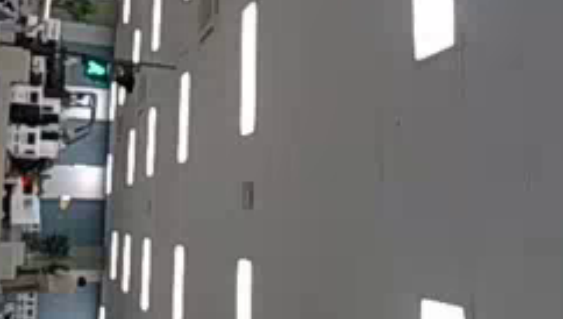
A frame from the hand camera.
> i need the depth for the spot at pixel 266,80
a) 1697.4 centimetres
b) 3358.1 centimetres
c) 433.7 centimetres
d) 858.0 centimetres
c) 433.7 centimetres
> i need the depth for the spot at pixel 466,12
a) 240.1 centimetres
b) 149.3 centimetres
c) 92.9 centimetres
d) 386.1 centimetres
a) 240.1 centimetres
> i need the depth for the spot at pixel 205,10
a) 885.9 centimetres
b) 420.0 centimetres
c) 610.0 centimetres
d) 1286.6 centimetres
c) 610.0 centimetres
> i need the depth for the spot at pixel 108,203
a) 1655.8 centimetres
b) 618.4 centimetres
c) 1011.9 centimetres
c) 1011.9 centimetres
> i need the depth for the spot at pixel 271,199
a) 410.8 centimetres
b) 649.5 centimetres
a) 410.8 centimetres
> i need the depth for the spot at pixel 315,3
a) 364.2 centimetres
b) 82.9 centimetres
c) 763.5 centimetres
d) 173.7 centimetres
a) 364.2 centimetres
